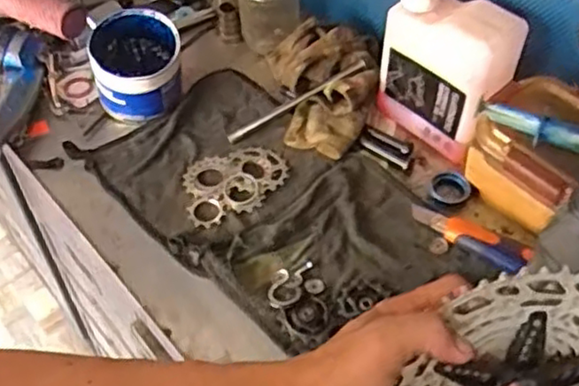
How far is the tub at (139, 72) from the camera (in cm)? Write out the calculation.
Endpoints: (133, 8), (133, 123)
True span ≈ 13.3 cm
Apparent span = 123 − 8 = 115 px
Focal length ≈ 670 px
Distance = focal length × true span / apparent span = 670 × 13.3 / 115 = 77.5 cm
